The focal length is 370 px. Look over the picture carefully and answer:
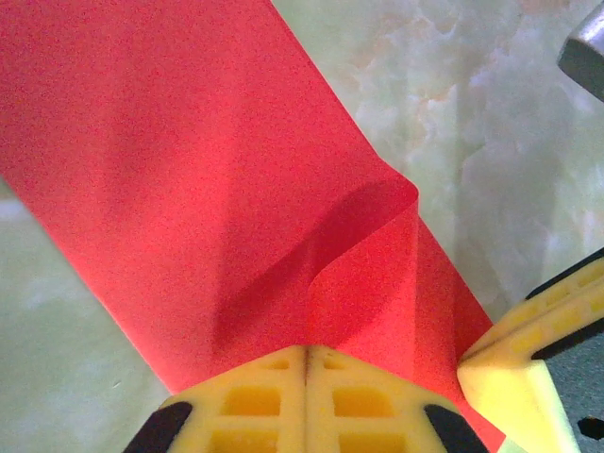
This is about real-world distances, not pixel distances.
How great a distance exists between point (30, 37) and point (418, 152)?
0.13 meters

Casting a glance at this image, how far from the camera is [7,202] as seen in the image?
88mm

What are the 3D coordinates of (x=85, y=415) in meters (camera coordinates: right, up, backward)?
(-0.050, -0.044, -0.085)

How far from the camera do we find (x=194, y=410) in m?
0.06

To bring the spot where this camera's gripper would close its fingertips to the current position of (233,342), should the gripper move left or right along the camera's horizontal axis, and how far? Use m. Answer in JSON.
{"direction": "left", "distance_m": 0.020}

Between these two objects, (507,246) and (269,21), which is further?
(507,246)

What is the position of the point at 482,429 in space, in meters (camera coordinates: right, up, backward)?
(0.062, -0.070, -0.127)

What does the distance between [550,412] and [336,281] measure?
0.07 meters

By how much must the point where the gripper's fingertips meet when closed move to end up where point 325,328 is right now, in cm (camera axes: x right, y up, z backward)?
(0.6, -0.2, -1.8)

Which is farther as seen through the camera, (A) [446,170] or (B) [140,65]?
(A) [446,170]

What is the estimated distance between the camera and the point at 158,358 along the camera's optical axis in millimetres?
94

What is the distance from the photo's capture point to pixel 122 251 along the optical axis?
3.77 inches

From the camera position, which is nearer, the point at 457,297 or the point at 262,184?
the point at 262,184

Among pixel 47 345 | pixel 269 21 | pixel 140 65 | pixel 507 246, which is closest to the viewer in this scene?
pixel 47 345

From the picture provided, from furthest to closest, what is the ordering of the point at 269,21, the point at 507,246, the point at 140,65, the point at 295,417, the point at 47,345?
the point at 507,246, the point at 269,21, the point at 140,65, the point at 47,345, the point at 295,417

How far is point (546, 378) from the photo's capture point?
0.300ft

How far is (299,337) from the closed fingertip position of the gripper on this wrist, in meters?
0.01

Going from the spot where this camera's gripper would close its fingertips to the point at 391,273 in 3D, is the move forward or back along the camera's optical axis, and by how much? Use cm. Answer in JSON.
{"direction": "forward", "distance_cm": 3.1}

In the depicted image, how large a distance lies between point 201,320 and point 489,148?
0.14 m

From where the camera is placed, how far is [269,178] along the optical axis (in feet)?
0.38

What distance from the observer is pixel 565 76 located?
197mm

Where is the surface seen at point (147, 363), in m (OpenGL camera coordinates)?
(-0.039, -0.035, -0.093)

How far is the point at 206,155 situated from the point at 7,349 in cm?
6.7

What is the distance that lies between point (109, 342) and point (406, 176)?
0.11 meters

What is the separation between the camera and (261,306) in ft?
0.35

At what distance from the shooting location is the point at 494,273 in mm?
145

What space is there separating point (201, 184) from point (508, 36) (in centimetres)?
17.5
